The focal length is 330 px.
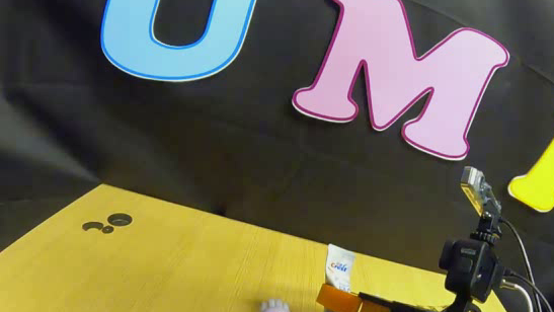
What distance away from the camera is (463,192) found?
61.2cm

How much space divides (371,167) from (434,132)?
0.493 feet

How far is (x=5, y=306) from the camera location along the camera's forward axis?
0.961ft

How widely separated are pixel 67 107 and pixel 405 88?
0.663 metres

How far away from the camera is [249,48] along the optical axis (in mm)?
548

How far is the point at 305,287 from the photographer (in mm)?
539

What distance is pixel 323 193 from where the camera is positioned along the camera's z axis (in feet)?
2.133

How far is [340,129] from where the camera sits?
59.4 cm

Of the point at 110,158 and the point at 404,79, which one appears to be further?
the point at 110,158

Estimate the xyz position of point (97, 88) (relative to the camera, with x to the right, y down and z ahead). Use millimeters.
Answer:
(-353, -177, 579)

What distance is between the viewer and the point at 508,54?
49.2 centimetres

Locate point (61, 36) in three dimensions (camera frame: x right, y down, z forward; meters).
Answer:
(-0.423, -0.313, 0.519)

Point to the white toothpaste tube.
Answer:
[338,271]

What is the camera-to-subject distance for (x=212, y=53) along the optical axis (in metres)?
0.547

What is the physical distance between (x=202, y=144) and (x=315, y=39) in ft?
1.025

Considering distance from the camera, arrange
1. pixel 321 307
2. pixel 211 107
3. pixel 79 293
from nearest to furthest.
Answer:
pixel 79 293
pixel 321 307
pixel 211 107

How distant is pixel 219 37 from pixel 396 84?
319 millimetres

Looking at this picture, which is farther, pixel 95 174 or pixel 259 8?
pixel 95 174
